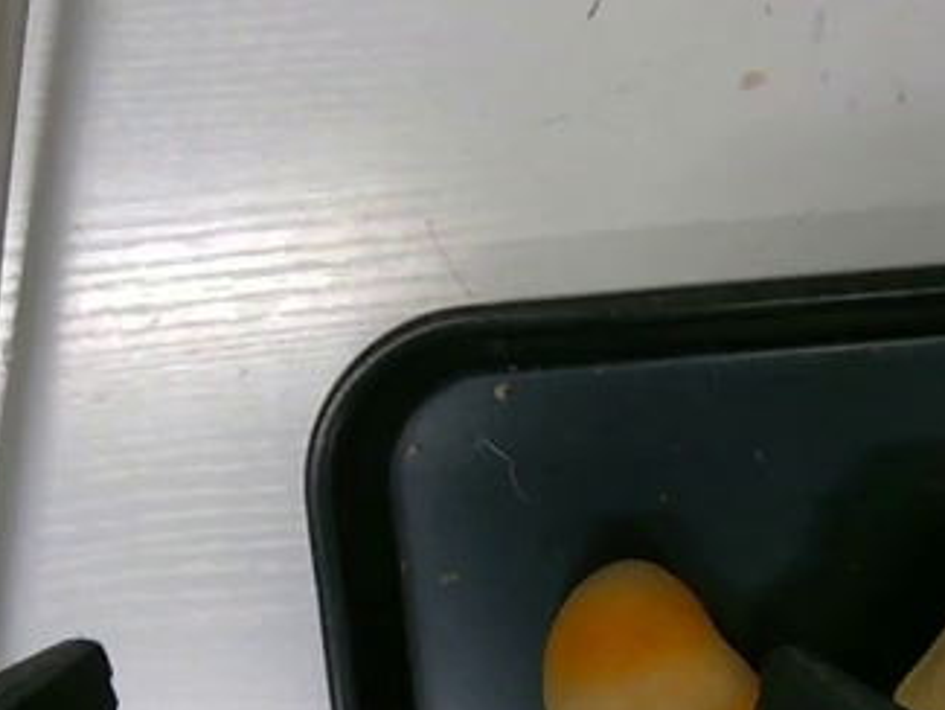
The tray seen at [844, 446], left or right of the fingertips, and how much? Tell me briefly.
About 88 millimeters right, I think.

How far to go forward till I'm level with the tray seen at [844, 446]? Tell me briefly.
97 millimeters.

